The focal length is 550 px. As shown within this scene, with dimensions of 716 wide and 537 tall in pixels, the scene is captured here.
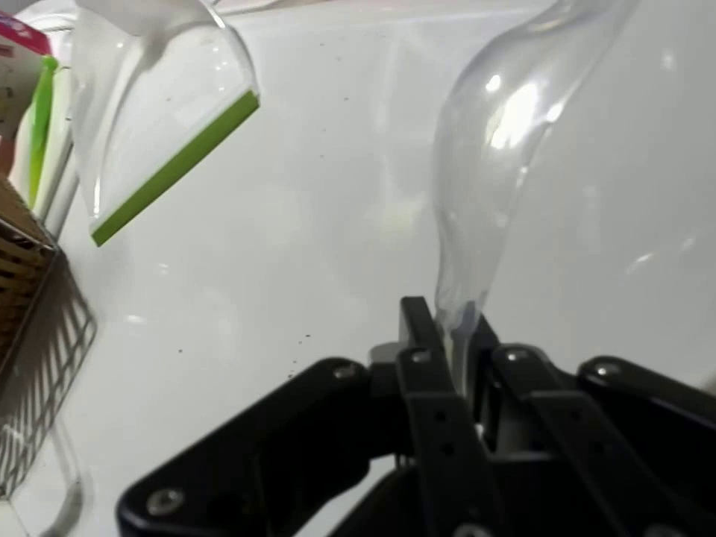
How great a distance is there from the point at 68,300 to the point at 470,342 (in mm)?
419

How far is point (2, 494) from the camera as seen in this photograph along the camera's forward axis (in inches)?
16.96

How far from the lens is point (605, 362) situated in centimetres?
12.6

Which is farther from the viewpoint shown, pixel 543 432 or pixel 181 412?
pixel 181 412

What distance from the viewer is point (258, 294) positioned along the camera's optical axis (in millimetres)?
314

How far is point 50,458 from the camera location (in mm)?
408

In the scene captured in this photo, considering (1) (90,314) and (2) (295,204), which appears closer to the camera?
(2) (295,204)

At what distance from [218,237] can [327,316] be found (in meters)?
0.12

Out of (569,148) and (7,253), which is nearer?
(569,148)

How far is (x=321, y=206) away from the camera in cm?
30.0

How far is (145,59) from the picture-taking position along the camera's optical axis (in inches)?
19.03

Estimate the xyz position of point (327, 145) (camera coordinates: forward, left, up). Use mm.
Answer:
(311, 18, 70)

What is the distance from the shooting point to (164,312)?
0.37 meters

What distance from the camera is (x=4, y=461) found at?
45.3cm

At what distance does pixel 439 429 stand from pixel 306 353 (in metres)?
0.19

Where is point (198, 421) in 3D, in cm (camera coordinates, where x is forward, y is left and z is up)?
(31.6, 9.3, -8.9)

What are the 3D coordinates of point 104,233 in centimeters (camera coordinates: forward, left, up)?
(44.5, 20.9, 2.9)

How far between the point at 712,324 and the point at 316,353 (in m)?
0.17

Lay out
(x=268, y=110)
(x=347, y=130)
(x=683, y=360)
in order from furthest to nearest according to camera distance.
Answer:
(x=268, y=110), (x=347, y=130), (x=683, y=360)

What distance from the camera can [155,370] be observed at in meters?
0.36

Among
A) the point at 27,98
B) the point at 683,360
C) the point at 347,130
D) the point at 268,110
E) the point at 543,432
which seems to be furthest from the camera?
the point at 27,98

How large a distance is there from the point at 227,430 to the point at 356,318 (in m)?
0.17

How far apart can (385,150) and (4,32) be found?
1.768 feet
